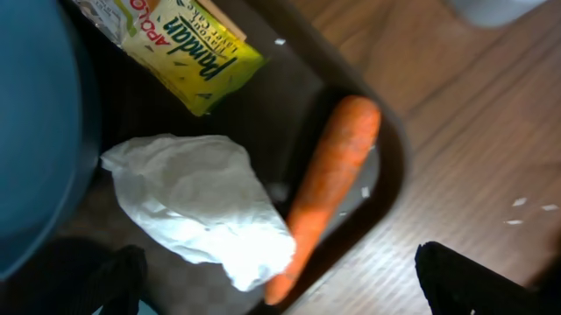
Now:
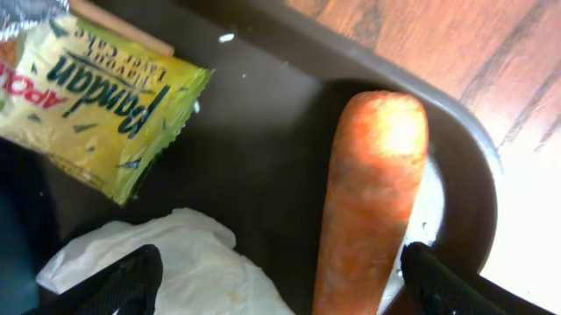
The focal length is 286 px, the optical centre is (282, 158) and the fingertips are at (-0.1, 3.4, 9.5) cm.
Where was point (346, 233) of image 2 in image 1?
[323, 168]
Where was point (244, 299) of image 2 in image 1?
[249, 198]
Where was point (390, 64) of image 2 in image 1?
[369, 87]
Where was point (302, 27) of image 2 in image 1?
[328, 51]
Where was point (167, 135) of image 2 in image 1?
[232, 86]
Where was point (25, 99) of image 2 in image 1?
[146, 34]
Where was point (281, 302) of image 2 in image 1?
[272, 203]
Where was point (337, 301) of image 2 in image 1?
[306, 207]
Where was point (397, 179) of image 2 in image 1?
[359, 143]
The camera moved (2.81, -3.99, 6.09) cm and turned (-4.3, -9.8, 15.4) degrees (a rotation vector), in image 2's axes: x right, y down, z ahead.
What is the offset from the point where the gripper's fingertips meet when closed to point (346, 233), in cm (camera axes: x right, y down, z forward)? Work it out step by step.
In image 1: (323, 168)
Lens distortion: small
Corrected for the turn = (323, 168) rotated by (4.3, 9.8, -15.4) degrees = (373, 128)
Parallax in y = 128 − 233 = -105 px
Pixels from centre = 128 − 158 = -30 px
Depth = (focal length × move down − pixels from centre × move ahead) / parallax = (286 × (-3.99) − (-30) × 6.09) / (-105) = (-1141.14 − (-182.7)) / (-105) = -958.44 / (-105) = 9.1 cm
Right of the camera = (x − centre x) × depth / focal length = (346 − 282) × 9.1 / 286 = 2.0 cm
Down from the camera = (y − centre y) × depth / focal length = (233 − 158) × 9.1 / 286 = 2.4 cm
From the fingertips = (right, down, depth) − fingertips = (2.0, 2.4, 9.1) − (-0.1, 3.4, 9.5) = (2.1, -1.0, -0.4) cm
If I closed now, would that point be between the fingertips? maybe
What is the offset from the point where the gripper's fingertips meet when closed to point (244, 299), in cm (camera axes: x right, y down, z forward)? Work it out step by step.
In image 1: (249, 198)
Lens distortion: small
Corrected for the turn = (249, 198) rotated by (4.3, 9.8, -15.4) degrees = (306, 177)
Parallax in y = 177 − 299 = -122 px
Pixels from centre = 177 − 158 = 19 px
Depth = (focal length × move down − pixels from centre × move ahead) / parallax = (286 × (-3.99) − 19 × 6.09) / (-122) = (-1141.14 − 115.71) / (-122) = -1256.85 / (-122) = 10.3 cm
Right of the camera = (x − centre x) × depth / focal length = (244 − 282) × 10.3 / 286 = -1.4 cm
Down from the camera = (y − centre y) × depth / focal length = (299 − 158) × 10.3 / 286 = 5.1 cm
From the fingertips = (right, down, depth) − fingertips = (-1.4, 5.1, 10.3) − (-0.1, 3.4, 9.5) = (-1.3, 1.7, 0.8) cm
If I closed now, would that point be between the fingertips? no
